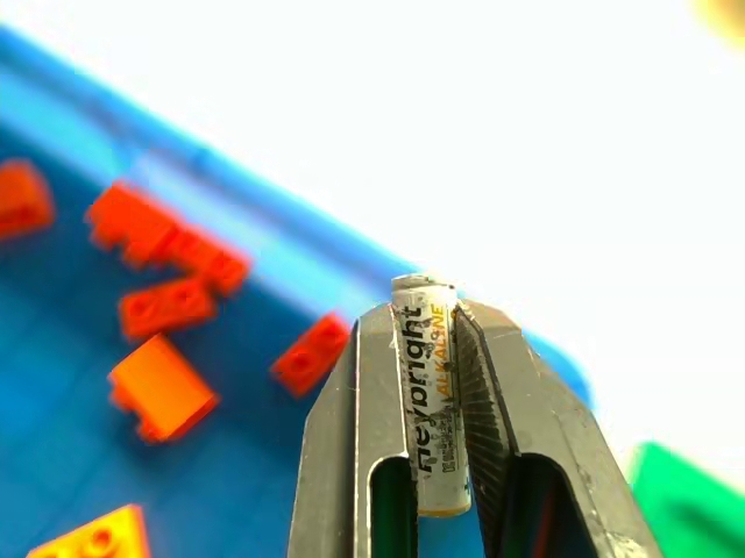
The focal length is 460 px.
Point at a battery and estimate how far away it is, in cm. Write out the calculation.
Pixel: (426, 394)
Edges: (424, 275), (438, 515)
Span in pixels = √((438 - 424)² + (515 - 275)²) = 240 px
Real span ≈ 4.9 cm
Distance from the camera = focal length × real span / span in pixels = 460 × 4.9 / 240 = 9.4 cm
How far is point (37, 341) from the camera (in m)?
0.165
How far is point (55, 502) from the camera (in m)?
0.144
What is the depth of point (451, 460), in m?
0.094
